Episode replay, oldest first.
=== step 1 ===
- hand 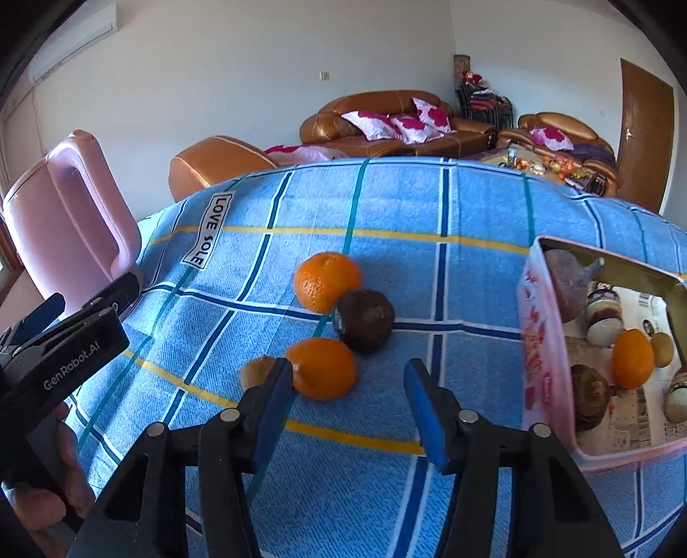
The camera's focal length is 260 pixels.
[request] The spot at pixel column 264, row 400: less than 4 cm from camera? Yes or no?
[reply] No
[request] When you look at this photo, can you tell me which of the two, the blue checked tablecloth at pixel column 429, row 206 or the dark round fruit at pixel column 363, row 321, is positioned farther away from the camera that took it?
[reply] The blue checked tablecloth
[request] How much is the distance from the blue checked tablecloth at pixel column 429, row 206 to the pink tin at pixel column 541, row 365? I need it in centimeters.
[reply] 15.2 cm
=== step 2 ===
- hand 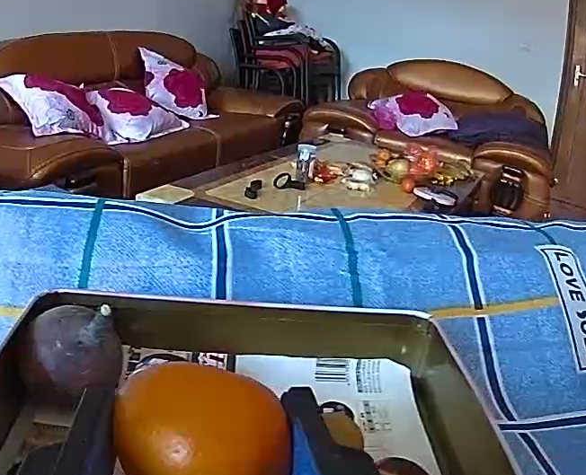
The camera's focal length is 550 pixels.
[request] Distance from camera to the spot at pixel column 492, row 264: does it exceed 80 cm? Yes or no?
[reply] No
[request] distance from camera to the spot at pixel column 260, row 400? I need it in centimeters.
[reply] 10.4 cm
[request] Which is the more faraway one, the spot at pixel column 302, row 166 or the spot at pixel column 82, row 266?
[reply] The spot at pixel column 302, row 166
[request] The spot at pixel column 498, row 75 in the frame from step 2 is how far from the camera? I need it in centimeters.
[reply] 384.8 cm
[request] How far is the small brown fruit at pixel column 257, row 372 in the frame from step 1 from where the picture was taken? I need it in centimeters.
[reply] 13.3 cm
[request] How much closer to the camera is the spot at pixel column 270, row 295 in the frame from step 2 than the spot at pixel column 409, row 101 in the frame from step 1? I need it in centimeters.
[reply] 193.3 cm
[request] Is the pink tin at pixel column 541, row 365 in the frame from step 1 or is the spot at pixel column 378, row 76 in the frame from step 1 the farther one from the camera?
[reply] The spot at pixel column 378, row 76 in the frame from step 1
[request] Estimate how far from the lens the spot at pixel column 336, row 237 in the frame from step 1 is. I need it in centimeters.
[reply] 22.0 cm
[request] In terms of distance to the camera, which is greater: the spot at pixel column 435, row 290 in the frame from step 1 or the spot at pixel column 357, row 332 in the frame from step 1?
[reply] The spot at pixel column 435, row 290 in the frame from step 1
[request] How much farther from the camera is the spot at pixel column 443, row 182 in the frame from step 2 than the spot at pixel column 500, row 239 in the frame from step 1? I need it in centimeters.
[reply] 183.5 cm
